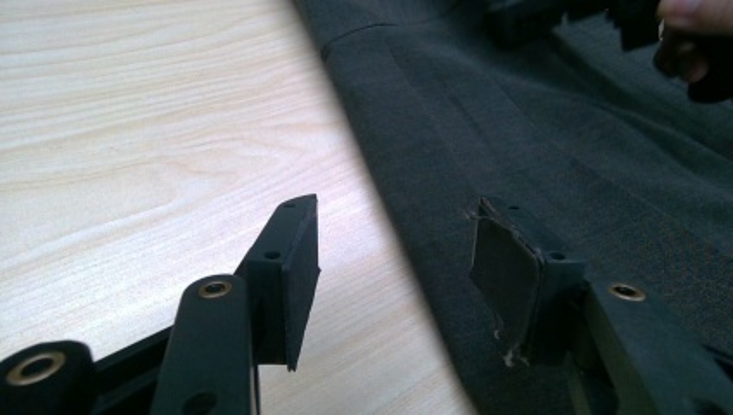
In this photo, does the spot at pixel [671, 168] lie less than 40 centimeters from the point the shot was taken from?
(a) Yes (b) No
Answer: (a)
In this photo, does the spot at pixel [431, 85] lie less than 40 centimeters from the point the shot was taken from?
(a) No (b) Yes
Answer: (b)
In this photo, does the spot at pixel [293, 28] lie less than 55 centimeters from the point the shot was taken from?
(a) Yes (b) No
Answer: (a)
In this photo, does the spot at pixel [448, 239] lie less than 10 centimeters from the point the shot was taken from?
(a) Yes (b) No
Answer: (b)
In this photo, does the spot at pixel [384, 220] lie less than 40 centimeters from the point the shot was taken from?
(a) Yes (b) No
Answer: (a)
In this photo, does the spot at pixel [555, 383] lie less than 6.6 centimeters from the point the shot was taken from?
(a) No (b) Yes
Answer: (a)
